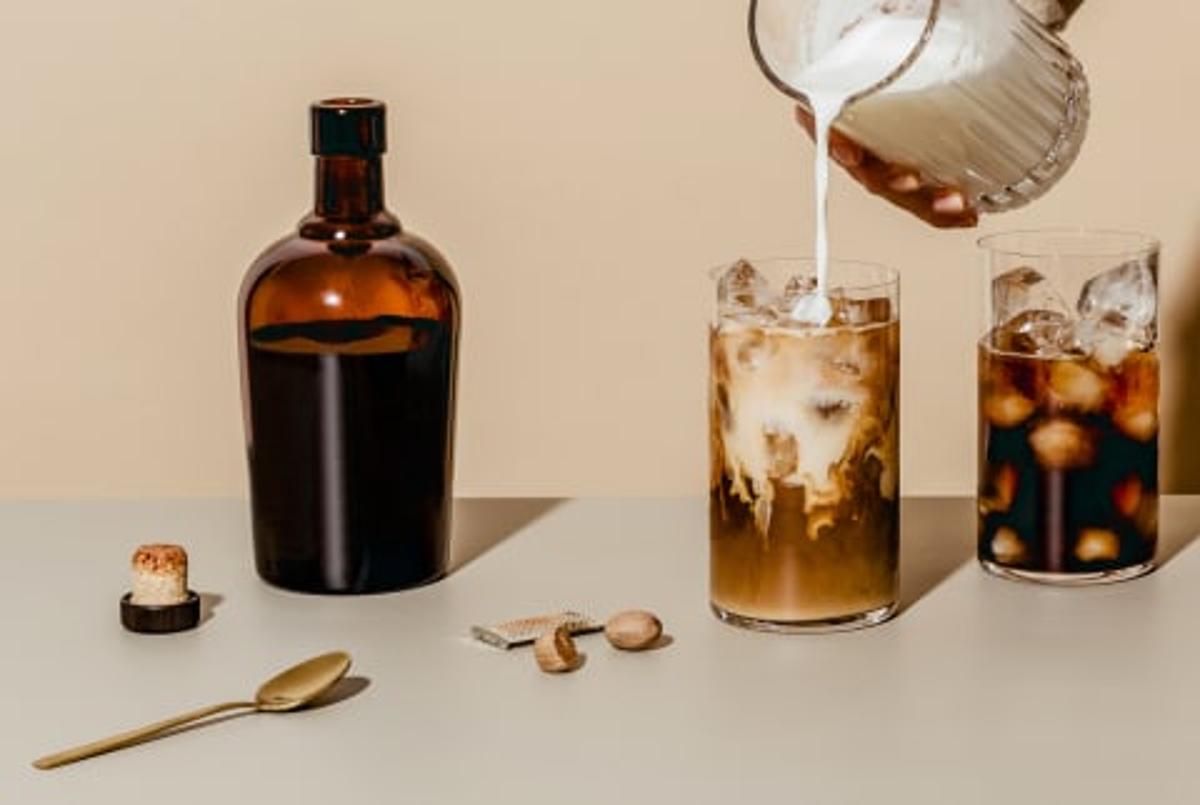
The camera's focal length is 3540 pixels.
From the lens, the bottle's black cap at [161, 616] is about 1.44 m away.
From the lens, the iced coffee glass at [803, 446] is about 1.41 m away.
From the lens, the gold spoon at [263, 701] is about 1.34 m away.
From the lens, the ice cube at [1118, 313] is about 1.48 m away.
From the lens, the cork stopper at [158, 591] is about 1.44 m away.
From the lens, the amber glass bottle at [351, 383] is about 1.47 m away.
